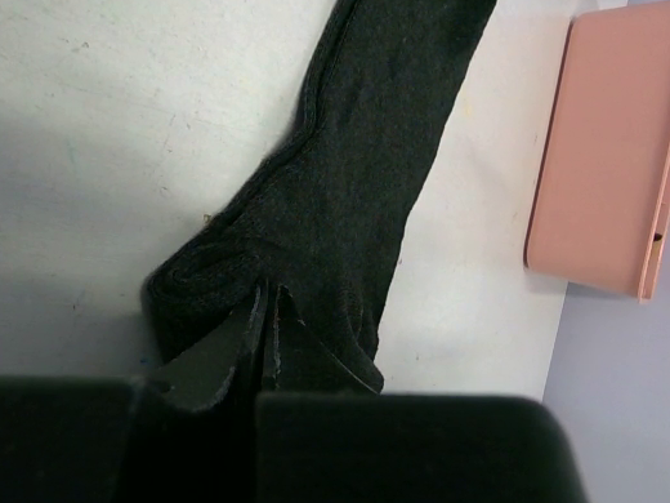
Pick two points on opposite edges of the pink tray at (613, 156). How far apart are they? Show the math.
Physical size ≈ 21.5 cm
Edges: (586, 284), (644, 4)
Size in the image = √((644 − 586)² + (284 − 4)²) = 286 px
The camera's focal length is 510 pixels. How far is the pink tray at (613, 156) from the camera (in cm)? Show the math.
Distance from the camera = focal length × physical size ÷ size in the image = 510 × 21.5 ÷ 286 = 38.3 cm
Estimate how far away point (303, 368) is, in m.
0.084
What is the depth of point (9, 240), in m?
0.098
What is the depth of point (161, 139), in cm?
12.1
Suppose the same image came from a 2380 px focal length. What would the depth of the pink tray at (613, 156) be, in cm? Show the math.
Distance from the camera = focal length × physical size ÷ size in the image = 2380 × 21.5 ÷ 286 = 178.9 cm
